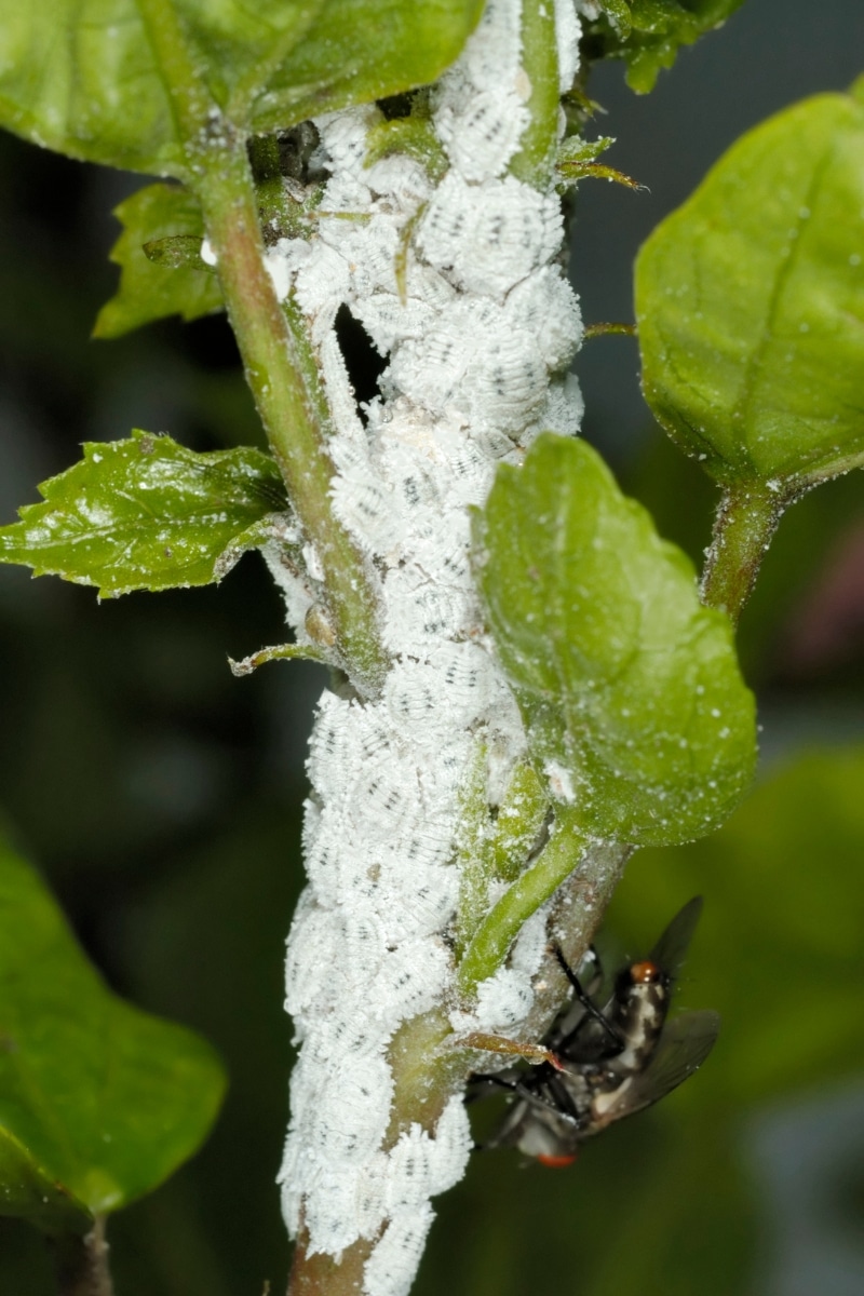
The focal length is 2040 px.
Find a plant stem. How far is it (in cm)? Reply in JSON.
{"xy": [286, 406], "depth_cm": 4.7}
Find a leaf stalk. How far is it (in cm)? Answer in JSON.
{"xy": [740, 544], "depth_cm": 5.0}
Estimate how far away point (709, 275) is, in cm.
4.5
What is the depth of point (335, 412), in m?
0.050
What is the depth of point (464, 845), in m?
0.050
